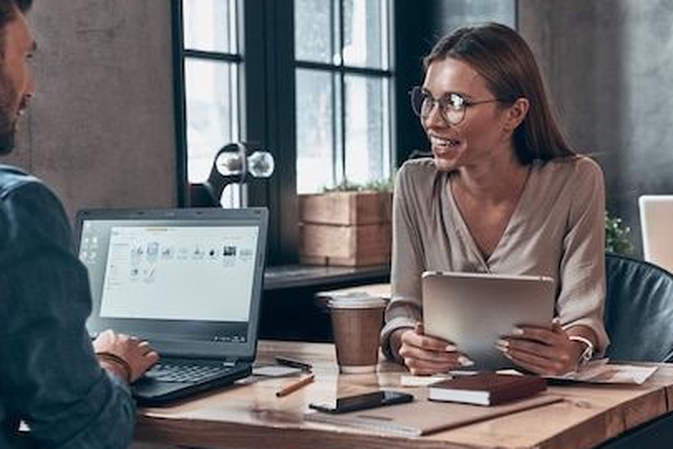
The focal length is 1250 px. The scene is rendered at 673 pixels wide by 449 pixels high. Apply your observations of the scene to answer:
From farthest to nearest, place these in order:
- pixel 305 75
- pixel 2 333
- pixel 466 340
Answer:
pixel 305 75, pixel 466 340, pixel 2 333

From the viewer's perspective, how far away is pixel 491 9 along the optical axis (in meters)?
4.84

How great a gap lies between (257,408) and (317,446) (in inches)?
7.7

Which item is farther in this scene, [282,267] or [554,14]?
[554,14]

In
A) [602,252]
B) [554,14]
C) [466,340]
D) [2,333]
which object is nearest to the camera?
[2,333]

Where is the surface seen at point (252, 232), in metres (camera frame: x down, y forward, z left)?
(0.01, 2.20, 0.15)

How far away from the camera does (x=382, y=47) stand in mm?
4686

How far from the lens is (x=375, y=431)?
5.39 feet

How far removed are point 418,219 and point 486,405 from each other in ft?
2.98

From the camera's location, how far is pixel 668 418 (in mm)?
1944

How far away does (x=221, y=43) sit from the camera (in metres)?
3.84

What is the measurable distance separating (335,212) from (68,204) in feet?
3.63

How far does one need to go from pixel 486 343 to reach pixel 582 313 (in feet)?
1.35

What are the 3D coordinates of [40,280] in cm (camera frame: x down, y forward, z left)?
(7, 157, 37)

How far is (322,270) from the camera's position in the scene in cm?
381

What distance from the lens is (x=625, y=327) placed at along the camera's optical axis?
2.58 metres

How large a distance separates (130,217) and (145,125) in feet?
3.28

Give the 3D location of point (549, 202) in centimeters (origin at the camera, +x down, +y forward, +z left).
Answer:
(-4, 253, -43)

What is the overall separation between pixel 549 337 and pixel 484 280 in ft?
0.45

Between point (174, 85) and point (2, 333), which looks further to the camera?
point (174, 85)

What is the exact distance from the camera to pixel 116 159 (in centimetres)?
321

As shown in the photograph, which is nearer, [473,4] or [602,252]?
[602,252]

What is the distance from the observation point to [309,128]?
421 centimetres
